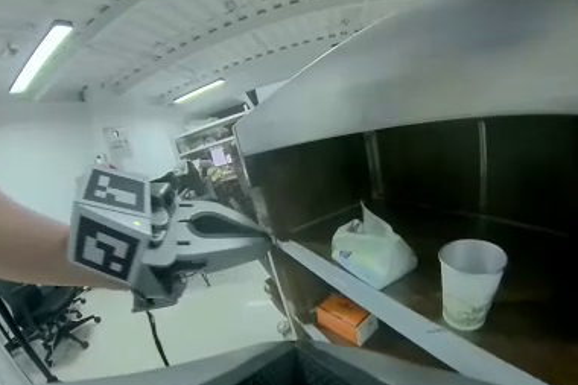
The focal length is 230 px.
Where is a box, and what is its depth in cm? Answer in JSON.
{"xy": [342, 321], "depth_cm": 56.0}
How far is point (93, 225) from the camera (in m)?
0.14
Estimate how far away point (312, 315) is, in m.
0.68
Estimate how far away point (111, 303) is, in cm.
213.4
